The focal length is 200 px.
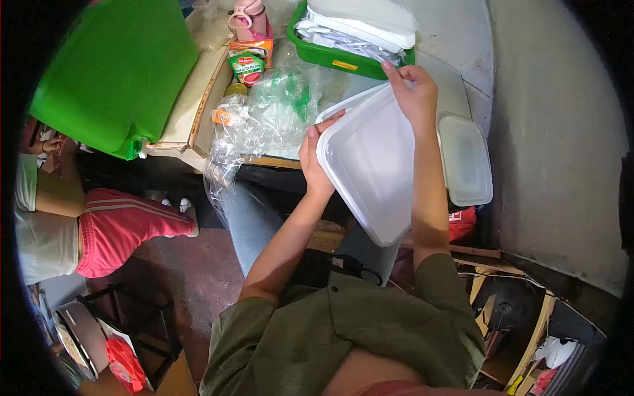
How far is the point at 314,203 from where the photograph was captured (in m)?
0.343

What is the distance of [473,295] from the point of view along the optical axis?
83.2 cm

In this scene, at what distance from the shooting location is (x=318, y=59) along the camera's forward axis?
492 millimetres

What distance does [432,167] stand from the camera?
30.5cm

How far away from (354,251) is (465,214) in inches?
46.08

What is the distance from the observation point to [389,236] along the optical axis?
1.604 ft

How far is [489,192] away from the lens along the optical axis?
578 mm

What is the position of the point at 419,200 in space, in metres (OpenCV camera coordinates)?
(0.166, -0.005, 0.332)

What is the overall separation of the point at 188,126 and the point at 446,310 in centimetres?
58.1

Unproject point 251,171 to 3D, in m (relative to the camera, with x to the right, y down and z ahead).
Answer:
(-0.217, -0.091, 0.557)

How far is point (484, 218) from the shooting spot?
4.258 ft

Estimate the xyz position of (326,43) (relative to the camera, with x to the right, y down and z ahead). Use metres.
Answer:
(0.002, -0.431, 0.422)

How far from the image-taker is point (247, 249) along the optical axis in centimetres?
52.0

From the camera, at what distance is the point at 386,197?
17.46 inches

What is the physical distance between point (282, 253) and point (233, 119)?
347 mm

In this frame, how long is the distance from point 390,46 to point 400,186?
38.8 centimetres

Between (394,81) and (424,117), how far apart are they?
0.237 feet
